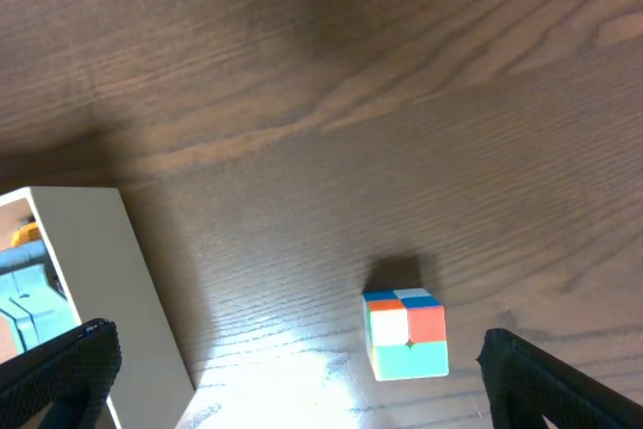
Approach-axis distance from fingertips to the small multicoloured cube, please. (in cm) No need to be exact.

14 centimeters.

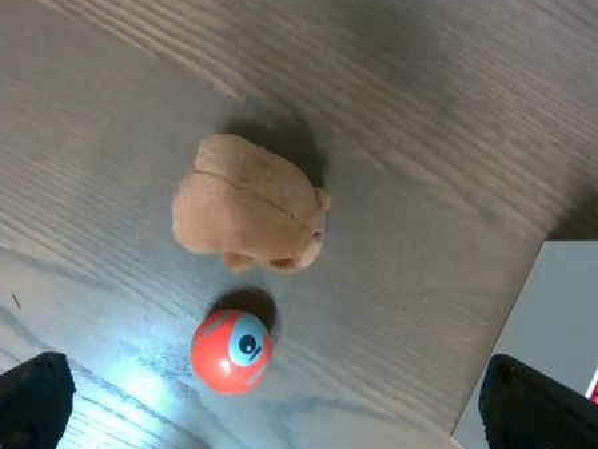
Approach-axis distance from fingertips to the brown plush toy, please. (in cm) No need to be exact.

17 centimeters.

